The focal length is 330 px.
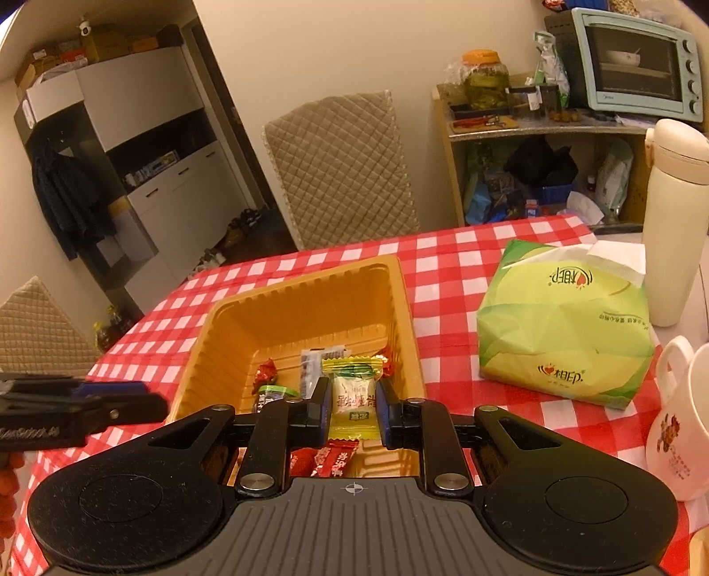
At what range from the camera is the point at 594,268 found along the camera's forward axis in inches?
7.00

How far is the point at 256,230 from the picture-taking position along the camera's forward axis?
9.466ft

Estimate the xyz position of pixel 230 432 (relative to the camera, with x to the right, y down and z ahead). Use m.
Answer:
(-0.034, 0.035, 0.083)

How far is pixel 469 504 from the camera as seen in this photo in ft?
0.17

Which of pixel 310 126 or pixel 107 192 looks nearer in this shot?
pixel 310 126

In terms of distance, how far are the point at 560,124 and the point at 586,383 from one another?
745 mm

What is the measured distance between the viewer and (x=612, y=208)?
73.9 centimetres

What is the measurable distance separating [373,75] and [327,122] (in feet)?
0.87

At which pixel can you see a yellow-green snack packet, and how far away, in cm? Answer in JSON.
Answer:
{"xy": [352, 395], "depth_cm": 13.2}

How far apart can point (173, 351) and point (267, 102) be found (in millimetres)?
1053

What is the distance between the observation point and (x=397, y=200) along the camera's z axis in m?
1.01

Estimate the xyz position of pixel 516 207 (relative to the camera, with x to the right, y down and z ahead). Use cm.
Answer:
(48.4, -29.7, 87.8)

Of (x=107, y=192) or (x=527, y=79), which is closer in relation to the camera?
(x=527, y=79)

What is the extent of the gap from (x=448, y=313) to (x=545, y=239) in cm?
18.4

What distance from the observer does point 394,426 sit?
0.09 metres

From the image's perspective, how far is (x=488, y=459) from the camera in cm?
7.3

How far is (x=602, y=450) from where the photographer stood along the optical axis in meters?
0.17

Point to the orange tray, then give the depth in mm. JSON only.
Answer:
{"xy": [403, 312], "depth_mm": 261}
